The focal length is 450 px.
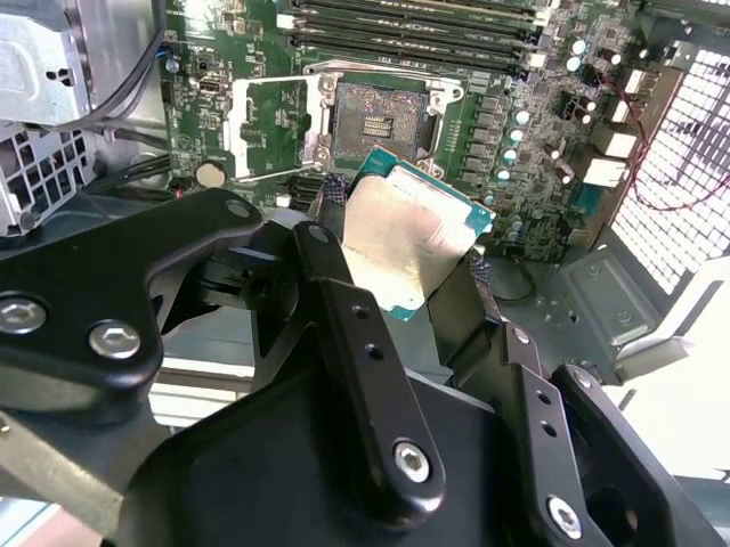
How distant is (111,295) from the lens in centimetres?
6.9

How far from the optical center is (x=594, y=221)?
31.8 centimetres

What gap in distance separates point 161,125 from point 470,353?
29.3cm

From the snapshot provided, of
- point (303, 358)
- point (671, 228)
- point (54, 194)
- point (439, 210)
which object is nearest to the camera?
point (303, 358)

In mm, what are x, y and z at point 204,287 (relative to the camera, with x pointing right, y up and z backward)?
(-36, -4, -103)

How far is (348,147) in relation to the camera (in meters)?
0.309

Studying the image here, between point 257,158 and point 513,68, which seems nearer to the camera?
point 513,68

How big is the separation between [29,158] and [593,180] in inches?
13.76

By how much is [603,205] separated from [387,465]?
307mm

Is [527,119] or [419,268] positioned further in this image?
[527,119]

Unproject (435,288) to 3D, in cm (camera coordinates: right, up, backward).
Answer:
(2.4, -0.6, -15.2)

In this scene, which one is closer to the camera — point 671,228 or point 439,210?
point 439,210

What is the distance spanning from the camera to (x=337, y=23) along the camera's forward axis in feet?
0.871

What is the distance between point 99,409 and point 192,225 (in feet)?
0.136

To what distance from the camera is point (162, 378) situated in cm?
23.0

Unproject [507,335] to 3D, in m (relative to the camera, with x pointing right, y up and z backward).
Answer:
(0.036, -0.016, -0.113)

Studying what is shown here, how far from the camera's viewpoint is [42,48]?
205 millimetres

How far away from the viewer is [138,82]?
252mm

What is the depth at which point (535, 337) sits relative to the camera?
29.0cm

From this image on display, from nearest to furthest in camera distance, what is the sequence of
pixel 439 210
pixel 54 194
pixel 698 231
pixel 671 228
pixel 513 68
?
pixel 439 210 < pixel 698 231 < pixel 671 228 < pixel 513 68 < pixel 54 194

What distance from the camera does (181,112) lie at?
0.989ft

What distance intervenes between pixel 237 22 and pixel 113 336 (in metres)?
0.261

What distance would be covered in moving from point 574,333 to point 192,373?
8.76 inches
